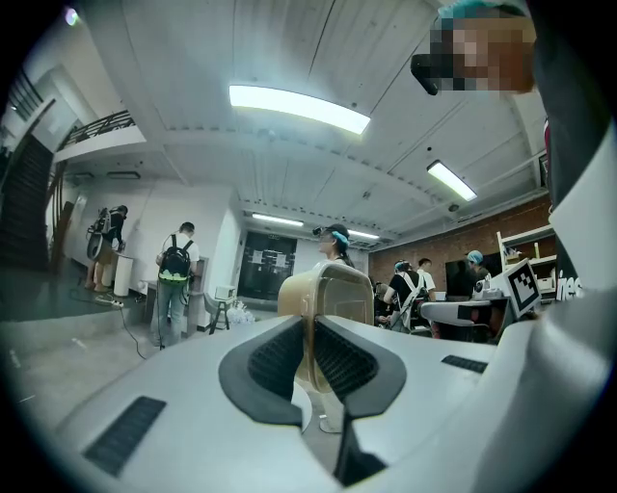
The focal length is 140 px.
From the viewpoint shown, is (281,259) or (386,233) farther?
(281,259)

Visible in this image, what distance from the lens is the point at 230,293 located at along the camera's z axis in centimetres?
301.0

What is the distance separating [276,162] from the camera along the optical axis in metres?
2.276

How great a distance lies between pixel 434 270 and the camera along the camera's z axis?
3323mm

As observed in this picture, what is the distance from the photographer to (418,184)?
2.287m

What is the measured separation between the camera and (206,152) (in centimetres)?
197.7

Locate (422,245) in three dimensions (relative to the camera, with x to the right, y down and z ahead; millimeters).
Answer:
(3594, -5, 3910)

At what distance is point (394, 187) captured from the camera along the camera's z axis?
2258 millimetres

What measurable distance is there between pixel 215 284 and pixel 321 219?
127.38 inches

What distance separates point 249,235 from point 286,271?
6.631 feet

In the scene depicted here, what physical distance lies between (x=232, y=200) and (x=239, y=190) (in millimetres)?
326

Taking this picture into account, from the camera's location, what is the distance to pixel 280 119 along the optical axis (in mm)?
1499

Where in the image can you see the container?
[337, 288]

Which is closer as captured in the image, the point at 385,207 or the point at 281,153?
the point at 281,153

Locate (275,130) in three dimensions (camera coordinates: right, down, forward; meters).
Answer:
(-0.452, -1.568, 1.660)

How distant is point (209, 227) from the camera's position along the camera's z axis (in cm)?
255.4

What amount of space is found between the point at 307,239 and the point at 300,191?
9.486ft

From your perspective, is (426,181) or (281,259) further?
(281,259)
